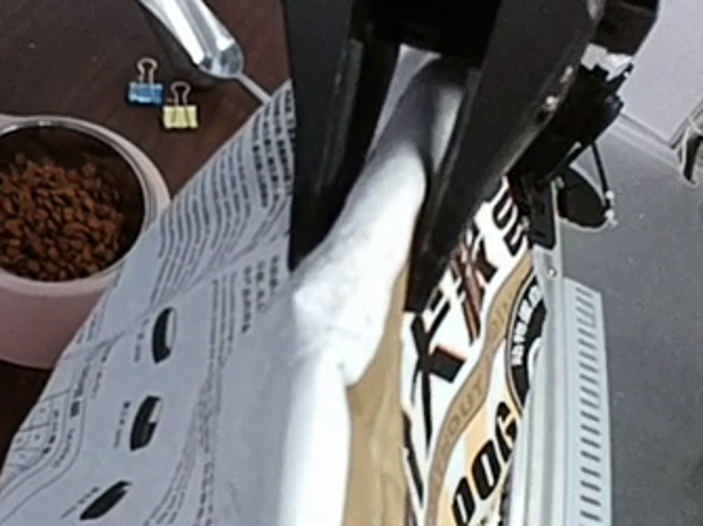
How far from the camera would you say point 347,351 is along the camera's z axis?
11.1cm

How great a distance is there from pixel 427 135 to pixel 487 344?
4.07 inches

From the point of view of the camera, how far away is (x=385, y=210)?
0.14m

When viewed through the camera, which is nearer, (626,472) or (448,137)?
(448,137)

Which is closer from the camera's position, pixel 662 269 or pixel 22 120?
pixel 22 120

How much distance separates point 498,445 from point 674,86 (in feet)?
2.21

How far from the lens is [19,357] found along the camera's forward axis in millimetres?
348

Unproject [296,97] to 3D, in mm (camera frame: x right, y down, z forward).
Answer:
(-12, -36, 150)

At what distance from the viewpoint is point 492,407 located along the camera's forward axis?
25.0 cm

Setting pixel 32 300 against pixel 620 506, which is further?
pixel 620 506

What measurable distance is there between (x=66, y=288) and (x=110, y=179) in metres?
0.10

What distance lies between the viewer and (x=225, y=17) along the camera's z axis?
640 millimetres

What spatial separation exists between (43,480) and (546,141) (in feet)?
1.65

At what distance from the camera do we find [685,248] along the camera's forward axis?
684 millimetres

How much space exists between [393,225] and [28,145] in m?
0.34

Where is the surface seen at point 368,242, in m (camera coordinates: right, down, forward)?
(0.003, -0.004, 0.129)

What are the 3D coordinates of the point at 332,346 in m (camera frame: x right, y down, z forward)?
(-0.003, 0.013, 0.111)

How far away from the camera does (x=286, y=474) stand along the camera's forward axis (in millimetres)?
94

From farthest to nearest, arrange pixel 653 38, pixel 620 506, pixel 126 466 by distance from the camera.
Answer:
pixel 653 38, pixel 620 506, pixel 126 466

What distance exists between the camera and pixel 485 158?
0.477ft

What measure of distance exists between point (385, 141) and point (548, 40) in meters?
0.05

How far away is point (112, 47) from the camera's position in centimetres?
55.1

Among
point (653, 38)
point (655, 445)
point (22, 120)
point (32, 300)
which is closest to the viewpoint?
point (32, 300)
